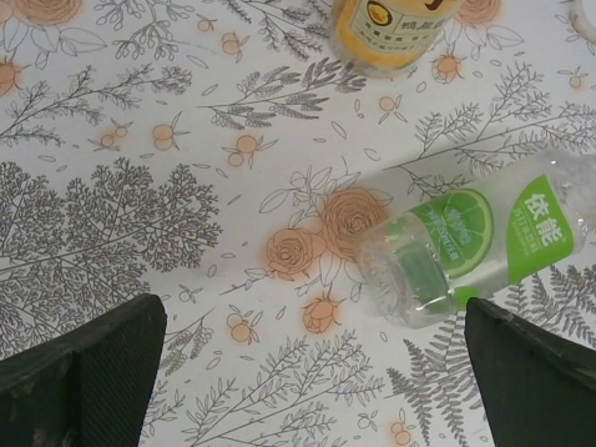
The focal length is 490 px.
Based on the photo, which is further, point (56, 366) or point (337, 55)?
point (337, 55)

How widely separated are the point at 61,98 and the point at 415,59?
20.3 centimetres

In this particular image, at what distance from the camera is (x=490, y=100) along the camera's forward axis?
1.023 ft

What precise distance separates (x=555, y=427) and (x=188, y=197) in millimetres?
225

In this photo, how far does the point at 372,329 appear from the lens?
10.97 inches

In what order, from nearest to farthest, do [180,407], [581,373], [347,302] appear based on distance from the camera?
1. [581,373]
2. [180,407]
3. [347,302]

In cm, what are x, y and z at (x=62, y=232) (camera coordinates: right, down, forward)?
(-12.7, 0.5, 26.6)

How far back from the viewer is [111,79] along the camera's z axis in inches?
11.16

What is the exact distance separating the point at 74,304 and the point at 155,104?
120mm

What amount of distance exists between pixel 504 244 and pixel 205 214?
0.160m

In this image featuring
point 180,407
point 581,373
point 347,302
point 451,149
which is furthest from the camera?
point 451,149

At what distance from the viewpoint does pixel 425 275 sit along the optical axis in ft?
0.757

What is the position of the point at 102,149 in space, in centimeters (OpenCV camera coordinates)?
(-10.9, -4.1, 27.6)

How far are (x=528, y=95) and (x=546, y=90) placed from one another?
0.57 inches

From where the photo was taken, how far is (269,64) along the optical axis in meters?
0.297

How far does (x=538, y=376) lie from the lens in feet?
0.316

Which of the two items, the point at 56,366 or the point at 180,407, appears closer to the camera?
the point at 56,366

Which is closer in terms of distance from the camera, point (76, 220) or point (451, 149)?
point (76, 220)

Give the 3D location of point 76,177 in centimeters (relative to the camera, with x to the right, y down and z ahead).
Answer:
(-12.2, -2.5, 27.2)

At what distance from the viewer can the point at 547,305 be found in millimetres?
295

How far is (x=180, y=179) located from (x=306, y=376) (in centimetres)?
13.2

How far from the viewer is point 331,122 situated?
29.6 cm

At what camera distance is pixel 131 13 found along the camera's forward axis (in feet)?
0.956
